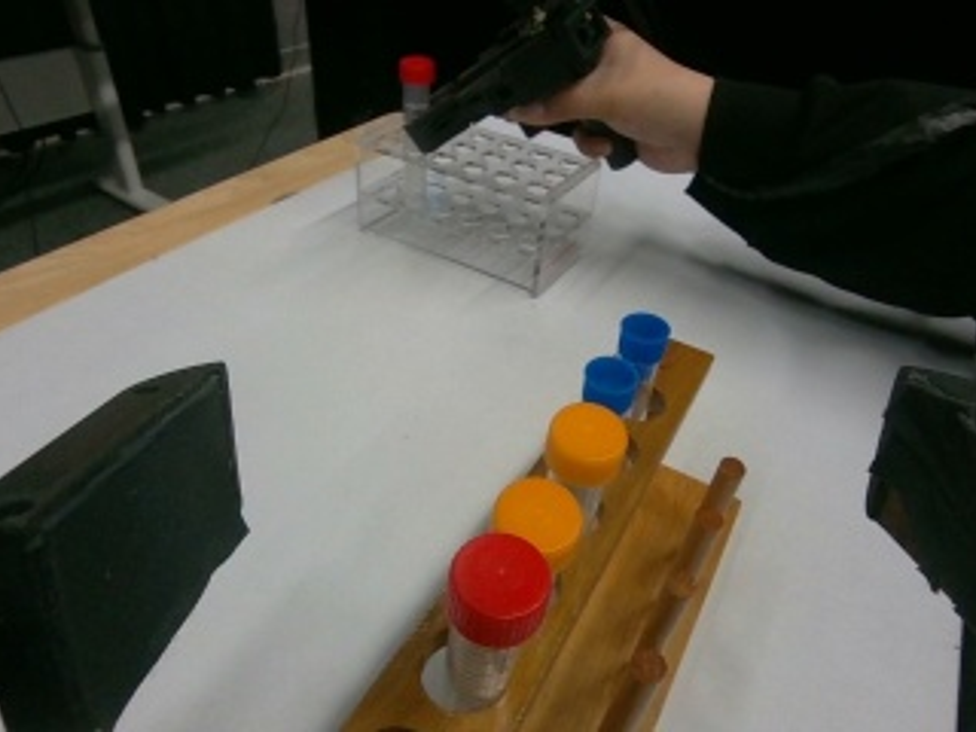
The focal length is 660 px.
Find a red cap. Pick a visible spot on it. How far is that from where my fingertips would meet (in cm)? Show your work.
Where the fingertips would meet: pixel (547, 410), depth ≈ 11.4 cm
Red cap: pixel (501, 577), depth ≈ 13.1 cm
Forward = object depth − fingertip depth = 13.1 − 11.4 = 1.7 cm
Right of the fingertips ≈ -0.8 cm
Down from the fingertips ≈ 3.4 cm
Distance = √(forward² + right² + down²) = √(1.7² + (-0.8)² + 3.4²) = 3.9 cm
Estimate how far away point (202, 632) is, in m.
0.253
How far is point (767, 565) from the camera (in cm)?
29.4
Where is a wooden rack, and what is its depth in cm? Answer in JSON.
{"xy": [596, 663], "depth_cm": 23.9}
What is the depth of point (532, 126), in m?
0.452
